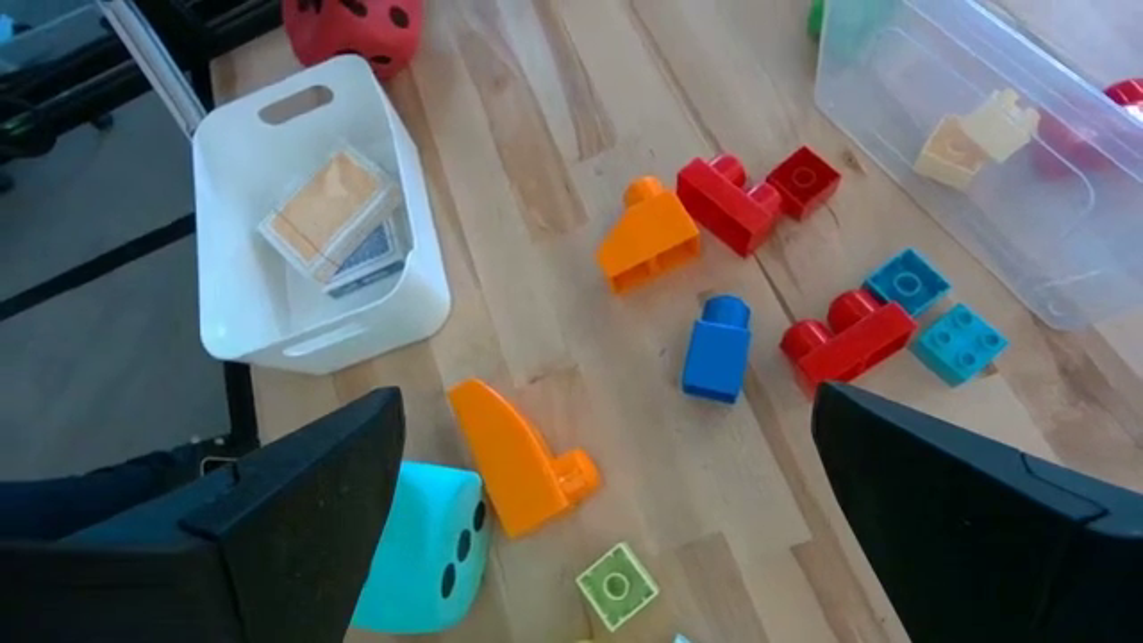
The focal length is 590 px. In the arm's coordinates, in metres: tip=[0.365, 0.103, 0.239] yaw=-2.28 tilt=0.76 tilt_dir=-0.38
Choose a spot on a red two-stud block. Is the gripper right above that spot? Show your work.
Red two-stud block: at (834, 356)
Spot straight below the gripper: (712, 496)
Offset right in the picture ≈ 0.071 m
Offset up in the picture ≈ 0.069 m
Picture right, in the arm's axes = (cos(yaw), sin(yaw)) = (cos(-2.28), sin(-2.28)) = (-0.651, -0.759)
Picture up, in the arm's axes = (-sin(yaw), cos(yaw)) = (0.759, -0.651)
Move = offset right * picture right + offset up * picture up = 0.071 * (-0.651, -0.759) + 0.069 * (0.759, -0.651) = (0.006, -0.099) m
Goal = tip + move = (0.365, 0.103) + (0.006, -0.099) = (0.371, 0.004) m
Distance to move = sqrt(0.006^2 + (-0.099)^2) = 0.099 m
Lined up (within 0.02 m)? 0.099 >= 0.02, so no
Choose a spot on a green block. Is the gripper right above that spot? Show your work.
Green block: at (617, 583)
Spot straight below the gripper: (712, 496)
Offset right in the picture ≈ -0.052 m
Offset up in the picture ≈ -0.046 m
Picture right, in the arm's axes = (cos(yaw), sin(yaw)) = (cos(-2.28), sin(-2.28)) = (-0.651, -0.759)
Picture up, in the arm's axes = (-sin(yaw), cos(yaw)) = (0.759, -0.651)
Move = offset right * picture right + offset up * picture up = -0.052 * (-0.651, -0.759) + (-0.046) * (0.759, -0.651) = (-0.001, 0.069) m
Goal = tip + move = (0.365, 0.103) + (-0.001, 0.069) = (0.364, 0.172) m
Distance to move = sqrt((-0.001)^2 + 0.069^2) = 0.069 m
Lined up (within 0.02 m)? 0.069 >= 0.02, so no
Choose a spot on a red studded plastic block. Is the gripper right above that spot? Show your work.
Red studded plastic block: at (808, 181)
Spot straight below the gripper: (712, 496)
Offset right in the picture ≈ 0.073 m
Offset up in the picture ≈ 0.188 m
Picture right, in the arm's axes = (cos(yaw), sin(yaw)) = (cos(-2.28), sin(-2.28)) = (-0.651, -0.759)
Picture up, in the arm's axes = (-sin(yaw), cos(yaw)) = (0.759, -0.651)
Move = offset right * picture right + offset up * picture up = 0.073 * (-0.651, -0.759) + 0.188 * (0.759, -0.651) = (0.095, -0.178) m
Goal = tip + move = (0.365, 0.103) + (0.095, -0.178) = (0.460, -0.075) m
Distance to move = sqrt(0.095^2 + (-0.178)^2) = 0.202 m
Lined up (within 0.02 m)? 0.202 >= 0.02, so no
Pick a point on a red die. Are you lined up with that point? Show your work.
Red die: at (367, 27)
Spot straight below the gripper: (712, 496)
Offset right in the picture ≈ -0.220 m
Offset up in the picture ≈ 0.330 m
Picture right, in the arm's axes = (cos(yaw), sin(yaw)) = (cos(-2.28), sin(-2.28)) = (-0.651, -0.759)
Picture up, in the arm's axes = (-sin(yaw), cos(yaw)) = (0.759, -0.651)
Move = offset right * picture right + offset up * picture up = -0.220 * (-0.651, -0.759) + 0.330 * (0.759, -0.651) = (0.394, -0.048) m
Goal = tip + move = (0.365, 0.103) + (0.394, -0.048) = (0.759, 0.055) m
Distance to move = sqrt(0.394^2 + (-0.048)^2) = 0.397 m
Lined up (within 0.02 m)? 0.397 >= 0.02, so no
